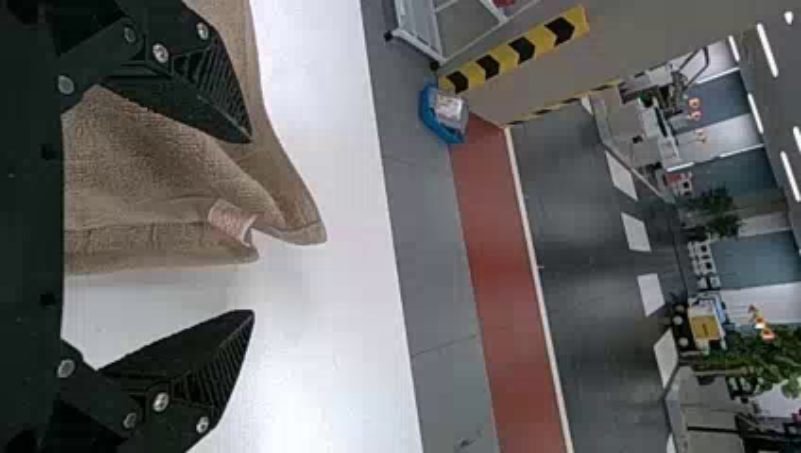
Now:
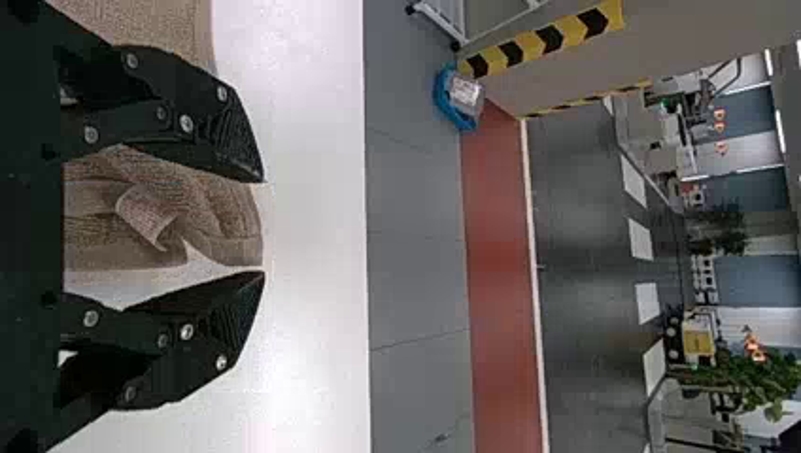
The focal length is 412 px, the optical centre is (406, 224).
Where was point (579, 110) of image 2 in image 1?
[559, 113]
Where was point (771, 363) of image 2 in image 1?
[781, 339]
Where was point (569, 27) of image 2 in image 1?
[539, 36]
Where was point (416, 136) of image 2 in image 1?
[408, 154]
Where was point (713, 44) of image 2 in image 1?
[675, 38]
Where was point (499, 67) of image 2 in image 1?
[478, 80]
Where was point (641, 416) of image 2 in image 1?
[660, 407]
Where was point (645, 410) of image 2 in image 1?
[663, 401]
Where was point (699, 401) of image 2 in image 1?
[716, 385]
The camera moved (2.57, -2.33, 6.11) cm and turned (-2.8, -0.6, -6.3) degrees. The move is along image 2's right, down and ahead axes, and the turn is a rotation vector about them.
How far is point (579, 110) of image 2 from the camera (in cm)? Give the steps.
In image 1: (559, 113)
Lens distortion: small
Without the rotation = (559, 113) rotated by (2.8, 0.6, 6.3) degrees = (579, 109)
Parallax in y = 109 - 110 = -1 px, too small to triangulate
Depth by eye ≈ 427.7 cm
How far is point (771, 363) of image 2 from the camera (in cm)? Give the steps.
In image 1: (781, 339)
Lens distortion: small
Without the rotation = (781, 339) rotated by (2.8, 0.6, 6.3) degrees = (770, 359)
Parallax in y = 359 - 363 = -4 px, too small to triangulate
Depth by eye ≈ 681.7 cm
